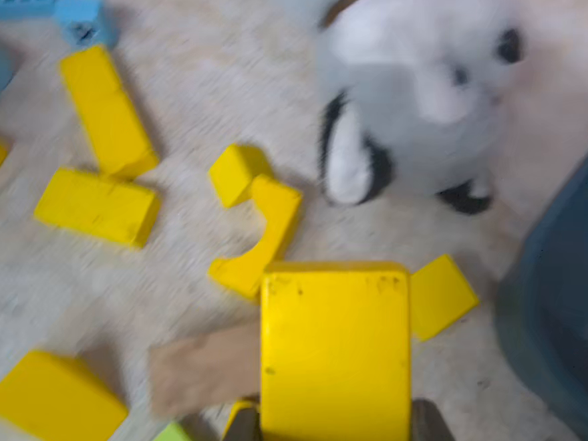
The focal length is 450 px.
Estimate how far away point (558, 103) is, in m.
0.322
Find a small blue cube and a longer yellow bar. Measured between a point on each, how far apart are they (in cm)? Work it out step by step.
Small blue cube: at (89, 31), depth ≈ 30.5 cm
Longer yellow bar: at (334, 309), depth ≈ 8.5 cm
Offset across the image ≈ 20.5 cm
Depth offset = 30.5 - 8.5 = 22.0 cm
Distance = sqrt(offset across the image^2 + depth offset^2) = sqrt(20.5^2 + 22.0^2) = 30.1 cm
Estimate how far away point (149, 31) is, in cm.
32.6
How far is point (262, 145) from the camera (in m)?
0.294
